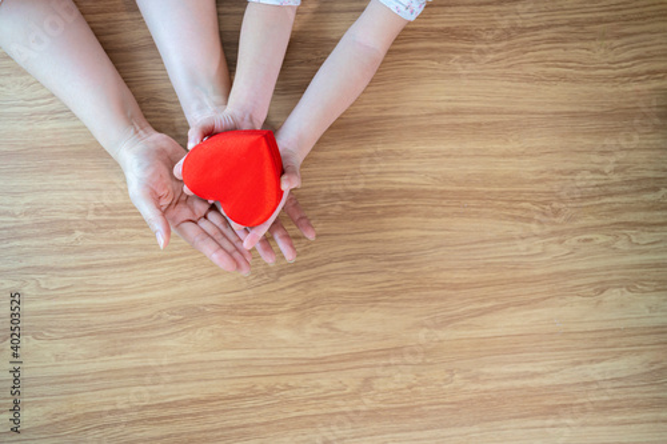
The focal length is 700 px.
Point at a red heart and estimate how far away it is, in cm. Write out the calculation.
Pixel: (238, 174)
Edges: (192, 148), (280, 199)
Size in the image = sqrt((280 - 192)^2 + (199 - 148)^2) = 102 px
Actual size: about 10.0 cm
Distance = focal length * actual size / size in the image = 700 * 10.0 / 102 = 68.6 cm
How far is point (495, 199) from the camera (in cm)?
82.2
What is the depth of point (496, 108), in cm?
83.4
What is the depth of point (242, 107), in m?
0.752
